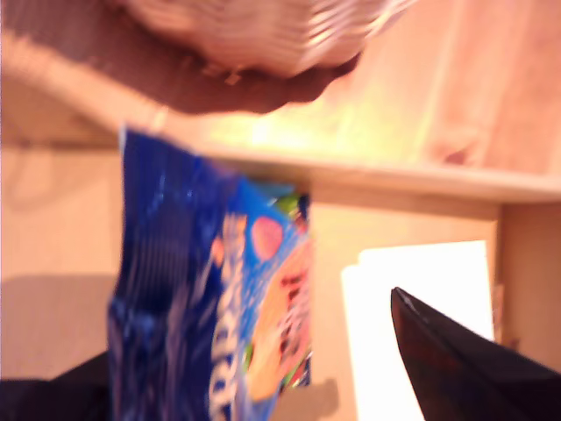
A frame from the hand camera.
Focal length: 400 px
Tell me how much more distant pixel (421, 136) is than pixel (97, 119).
A: 0.017 m
B: 0.036 m
C: 0.075 m
-> B
How far is pixel (71, 228) from me, looking through this camera?
A: 0.115 m
B: 0.201 m
-> B
In the actual world, pixel (500, 95) is how far from pixel (421, 136)?
A: 0.109 m
B: 0.061 m
C: 0.034 m
-> B
how far away is pixel (402, 228) from the camera in this shot
A: 0.237 m
B: 0.058 m
C: 0.117 m
-> A
Pixel (69, 289) is how far from the camera?
A: 0.201 m
B: 0.307 m
-> A
Is pixel (500, 95) in excess of 0.38 m from the lens?
A: No
B: Yes
-> A
What's the z-distance of pixel (507, 212) from the camera?
A: 0.439 m
B: 0.248 m
-> B
